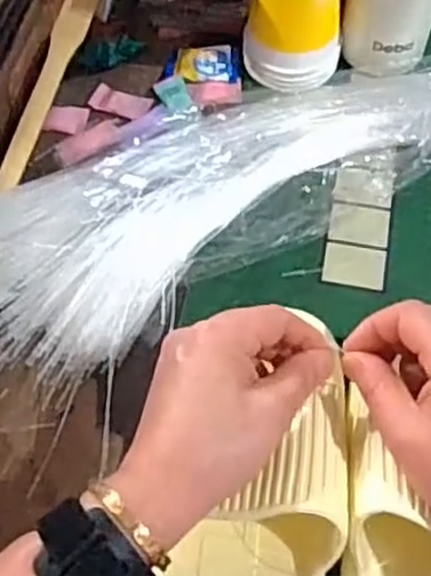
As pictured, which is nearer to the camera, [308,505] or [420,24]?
[308,505]

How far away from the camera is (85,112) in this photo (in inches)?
21.96

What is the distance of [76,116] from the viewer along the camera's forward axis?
0.555 m

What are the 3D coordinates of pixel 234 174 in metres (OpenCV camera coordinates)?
(0.012, -0.073, 0.486)

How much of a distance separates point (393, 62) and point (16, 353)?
1.081ft

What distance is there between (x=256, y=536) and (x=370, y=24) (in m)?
0.345

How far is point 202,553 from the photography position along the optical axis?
0.405m

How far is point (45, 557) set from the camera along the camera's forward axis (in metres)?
0.324

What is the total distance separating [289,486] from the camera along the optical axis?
0.372m

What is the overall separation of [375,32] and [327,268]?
0.175 m

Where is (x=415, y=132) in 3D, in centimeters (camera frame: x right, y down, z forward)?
(13.6, -10.6, 51.3)

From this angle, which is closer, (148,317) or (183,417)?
(183,417)

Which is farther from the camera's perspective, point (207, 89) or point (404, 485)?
point (207, 89)

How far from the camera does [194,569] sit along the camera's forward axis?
401 millimetres

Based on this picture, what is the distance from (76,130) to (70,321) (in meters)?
0.166

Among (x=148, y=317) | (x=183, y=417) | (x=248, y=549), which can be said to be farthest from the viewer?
(x=148, y=317)

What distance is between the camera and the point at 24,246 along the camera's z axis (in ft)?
1.548

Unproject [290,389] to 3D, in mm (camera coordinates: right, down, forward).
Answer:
(36, 48, 372)

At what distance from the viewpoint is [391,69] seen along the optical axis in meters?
0.543

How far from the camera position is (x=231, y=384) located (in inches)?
13.88

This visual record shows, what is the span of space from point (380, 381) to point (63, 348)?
186 mm

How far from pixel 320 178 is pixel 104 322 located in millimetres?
174

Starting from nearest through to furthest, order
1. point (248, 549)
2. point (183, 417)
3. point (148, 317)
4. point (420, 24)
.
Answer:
point (183, 417)
point (248, 549)
point (148, 317)
point (420, 24)
